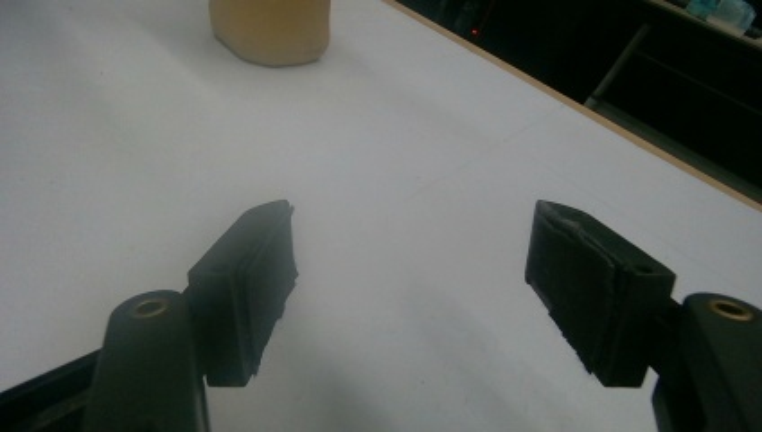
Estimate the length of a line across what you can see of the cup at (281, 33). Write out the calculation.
Real size ≈ 8.1 cm
Endpoints: (214, 33), (329, 33)
Size in the image = 329 - 214 = 115 px
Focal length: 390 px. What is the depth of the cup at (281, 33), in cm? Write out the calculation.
Depth = focal length × real size / size in the image = 390 × 8.1 / 115 = 27.5 cm
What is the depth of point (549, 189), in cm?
26.1
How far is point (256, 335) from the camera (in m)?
0.076
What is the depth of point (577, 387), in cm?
15.3
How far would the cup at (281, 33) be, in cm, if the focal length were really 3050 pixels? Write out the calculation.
Depth = focal length × real size / size in the image = 3050 × 8.1 / 115 = 214.8 cm
